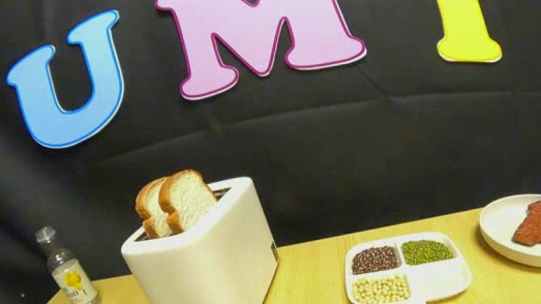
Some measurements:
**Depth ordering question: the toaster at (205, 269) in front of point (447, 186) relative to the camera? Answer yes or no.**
Yes.

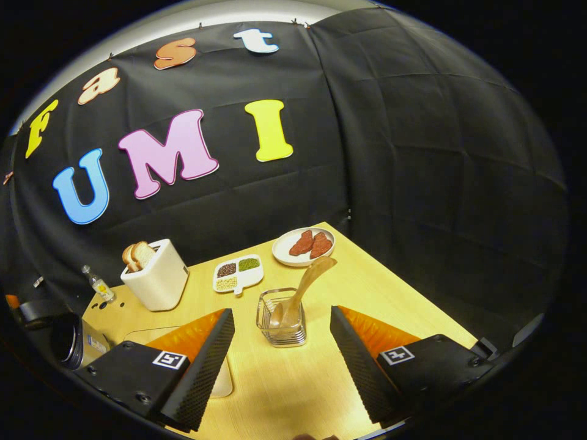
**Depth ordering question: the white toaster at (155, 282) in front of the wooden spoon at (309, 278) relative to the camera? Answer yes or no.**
No.

